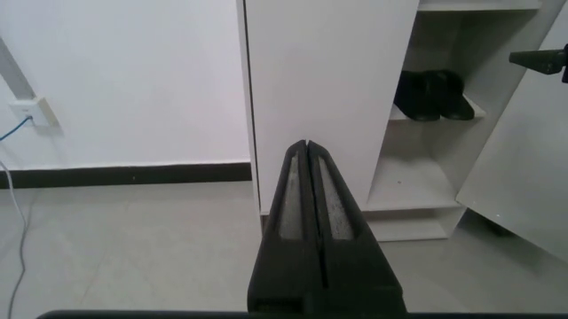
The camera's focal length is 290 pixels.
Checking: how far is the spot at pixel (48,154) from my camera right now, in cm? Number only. 70.1
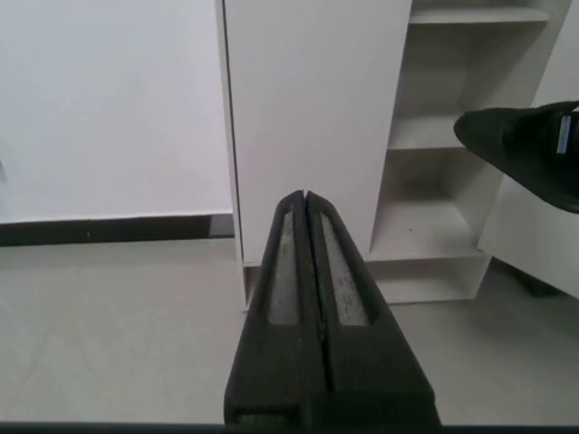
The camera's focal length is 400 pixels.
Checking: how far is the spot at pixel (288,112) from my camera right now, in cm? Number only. 49.3
